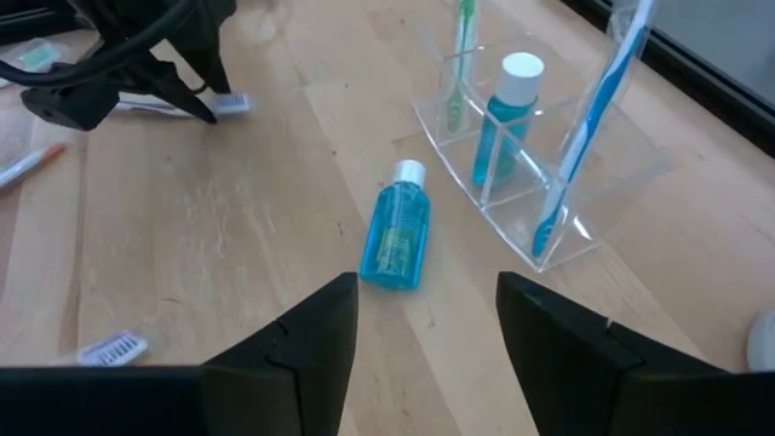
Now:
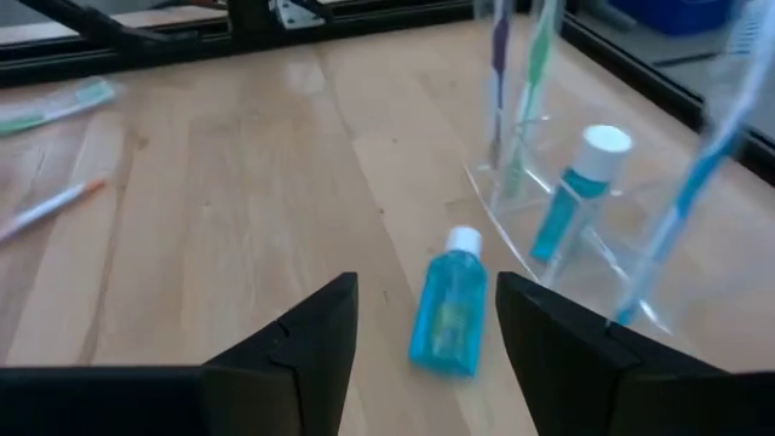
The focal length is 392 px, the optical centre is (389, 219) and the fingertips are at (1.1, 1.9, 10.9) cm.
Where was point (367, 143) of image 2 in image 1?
[319, 88]
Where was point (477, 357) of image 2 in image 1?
[420, 273]
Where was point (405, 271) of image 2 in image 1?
[356, 204]
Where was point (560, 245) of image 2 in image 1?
[488, 167]
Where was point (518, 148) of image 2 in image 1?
[458, 80]
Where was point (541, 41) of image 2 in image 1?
out of view
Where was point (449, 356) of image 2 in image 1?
[395, 272]
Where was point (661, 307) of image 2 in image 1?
[578, 211]
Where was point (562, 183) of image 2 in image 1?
[486, 111]
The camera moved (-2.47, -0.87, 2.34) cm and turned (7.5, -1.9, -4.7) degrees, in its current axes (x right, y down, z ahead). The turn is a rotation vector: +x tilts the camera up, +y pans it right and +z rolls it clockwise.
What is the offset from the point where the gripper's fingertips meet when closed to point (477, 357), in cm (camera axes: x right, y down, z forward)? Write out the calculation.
Same point in image 1: (420, 273)
Lens distortion: small
Corrected for the turn = (420, 273) rotated by (-7.5, 1.9, 4.7) degrees = (427, 330)
Parallax in x = 427 - 477 = -50 px
Pixels from centre = 427 - 389 = 38 px
Depth = (focal length × move right - pixels from centre × move ahead) / parallax = (392 × (-2.47) - 38 × 2.34) / (-50) = (-968.24 - 88.92) / (-50) = -1057.16 / (-50) = 21.1 cm
Right of the camera = (x - centre x) × depth / focal length = (477 - 389) × 21.1 / 392 = 4.7 cm
Down from the camera = (y - centre y) × depth / focal length = (357 - 219) × 21.1 / 392 = 7.4 cm
Offset = (right, down, depth) - fingertips = (4.7, 7.4, 21.1) - (1.1, 1.9, 10.9) = (3.6, 5.5, 10.2) cm
Between the fingers? no
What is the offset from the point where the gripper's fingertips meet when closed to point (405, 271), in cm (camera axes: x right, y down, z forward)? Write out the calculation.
Same point in image 1: (356, 204)
Lens distortion: small
Corrected for the turn = (356, 204) rotated by (-7.5, 1.9, 4.7) degrees = (368, 253)
Parallax in x = 368 - 405 = -37 px
Pixels from centre = 368 - 389 = -21 px
Depth = (focal length × move right - pixels from centre × move ahead) / parallax = (392 × (-2.47) - (-21) × 2.34) / (-37) = (-968.24 - (-49.14)) / (-37) = -919.1 / (-37) = 24.8 cm
Right of the camera = (x - centre x) × depth / focal length = (405 - 389) × 24.8 / 392 = 1.0 cm
Down from the camera = (y - centre y) × depth / focal length = (271 - 219) × 24.8 / 392 = 3.3 cm
Offset = (right, down, depth) - fingertips = (1.0, 3.3, 24.8) - (1.1, 1.9, 10.9) = (-0.1, 1.4, 13.9) cm
Between the fingers? no
